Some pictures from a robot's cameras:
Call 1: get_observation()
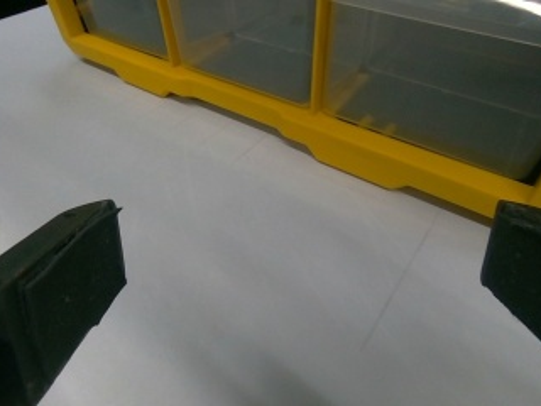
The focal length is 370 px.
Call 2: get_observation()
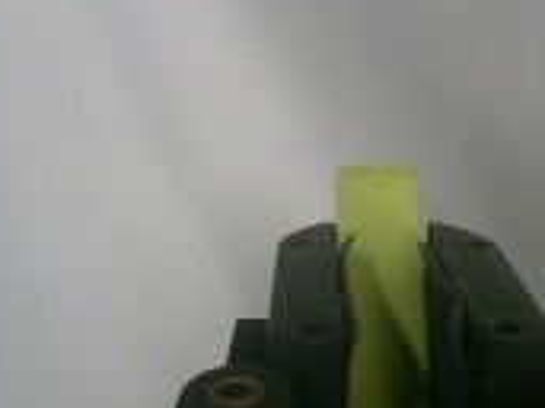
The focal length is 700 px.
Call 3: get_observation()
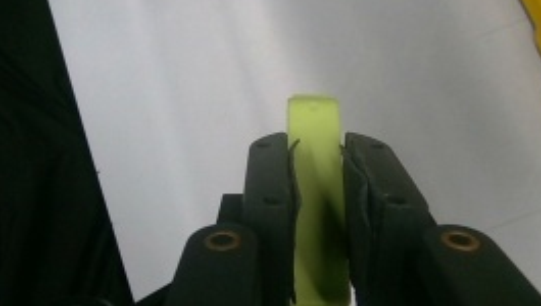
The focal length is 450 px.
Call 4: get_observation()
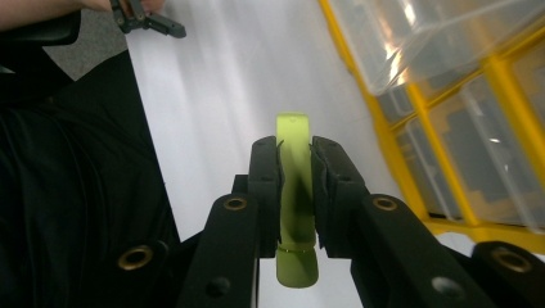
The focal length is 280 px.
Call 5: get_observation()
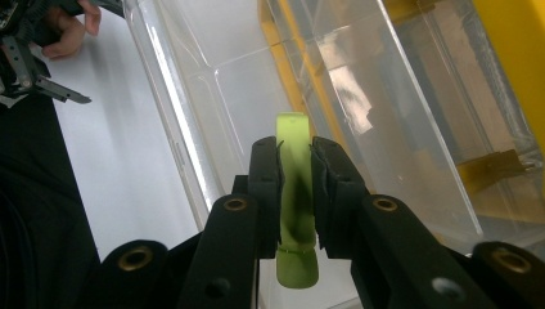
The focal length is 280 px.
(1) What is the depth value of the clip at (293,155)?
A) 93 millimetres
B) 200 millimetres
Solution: A
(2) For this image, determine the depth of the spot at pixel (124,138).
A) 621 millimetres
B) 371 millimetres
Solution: B
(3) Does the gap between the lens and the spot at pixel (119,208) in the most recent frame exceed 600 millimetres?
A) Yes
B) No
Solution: B
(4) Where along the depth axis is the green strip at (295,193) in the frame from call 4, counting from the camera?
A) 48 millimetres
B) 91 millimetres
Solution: B
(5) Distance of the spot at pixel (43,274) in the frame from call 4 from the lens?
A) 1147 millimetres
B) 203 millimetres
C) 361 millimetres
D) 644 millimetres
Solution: C
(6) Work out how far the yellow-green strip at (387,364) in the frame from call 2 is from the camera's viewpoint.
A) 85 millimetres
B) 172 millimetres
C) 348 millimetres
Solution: A
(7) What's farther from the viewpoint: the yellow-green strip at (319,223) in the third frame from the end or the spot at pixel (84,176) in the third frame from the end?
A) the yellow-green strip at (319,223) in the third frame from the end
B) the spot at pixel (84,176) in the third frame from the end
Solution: B
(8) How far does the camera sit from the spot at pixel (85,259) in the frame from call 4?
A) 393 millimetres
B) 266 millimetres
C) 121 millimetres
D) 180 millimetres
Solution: A
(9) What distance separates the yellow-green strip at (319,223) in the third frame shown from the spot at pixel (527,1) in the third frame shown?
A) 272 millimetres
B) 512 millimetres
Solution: A
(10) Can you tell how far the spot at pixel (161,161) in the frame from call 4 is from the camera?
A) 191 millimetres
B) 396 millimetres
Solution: B
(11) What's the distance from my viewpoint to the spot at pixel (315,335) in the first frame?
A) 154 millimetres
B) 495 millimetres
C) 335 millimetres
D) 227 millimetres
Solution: A
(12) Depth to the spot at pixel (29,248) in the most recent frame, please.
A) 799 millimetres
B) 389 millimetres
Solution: B
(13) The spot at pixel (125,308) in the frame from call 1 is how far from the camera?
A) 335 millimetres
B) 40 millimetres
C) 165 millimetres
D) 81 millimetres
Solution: C
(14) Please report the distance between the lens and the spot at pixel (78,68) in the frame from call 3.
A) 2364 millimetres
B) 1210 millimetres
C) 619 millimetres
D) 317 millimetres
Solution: D
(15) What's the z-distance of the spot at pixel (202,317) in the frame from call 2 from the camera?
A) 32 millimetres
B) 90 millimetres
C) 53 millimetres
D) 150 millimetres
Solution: D
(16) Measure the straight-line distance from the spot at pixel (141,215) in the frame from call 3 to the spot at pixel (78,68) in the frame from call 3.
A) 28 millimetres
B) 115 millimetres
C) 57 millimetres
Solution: B
